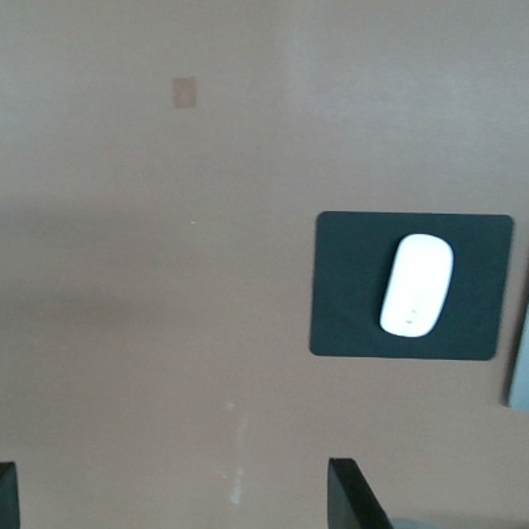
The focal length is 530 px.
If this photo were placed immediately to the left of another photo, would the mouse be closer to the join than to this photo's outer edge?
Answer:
Yes
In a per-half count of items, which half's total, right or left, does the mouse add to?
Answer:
Right
